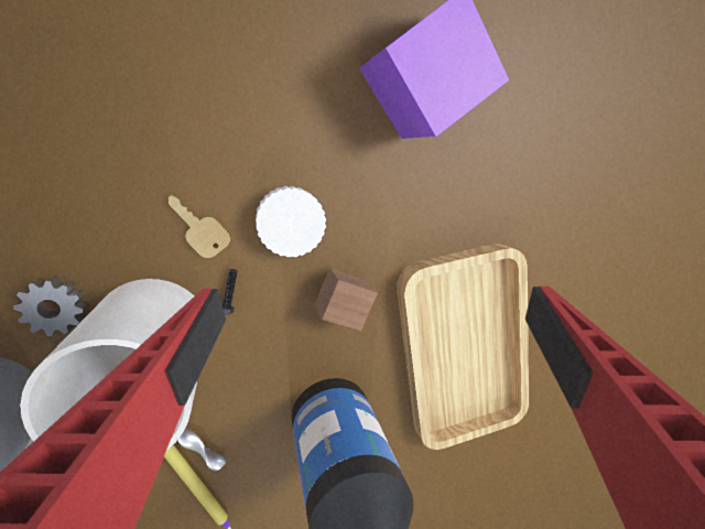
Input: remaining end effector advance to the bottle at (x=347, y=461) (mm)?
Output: around 33 mm
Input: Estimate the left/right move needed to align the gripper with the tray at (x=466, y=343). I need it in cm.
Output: right: 8.9 cm
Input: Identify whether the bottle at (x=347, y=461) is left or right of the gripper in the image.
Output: left
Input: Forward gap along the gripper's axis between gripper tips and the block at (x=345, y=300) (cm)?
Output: around 11.4 cm
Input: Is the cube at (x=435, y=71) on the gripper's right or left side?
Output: right
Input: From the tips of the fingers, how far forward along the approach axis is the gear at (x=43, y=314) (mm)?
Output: around 82 mm
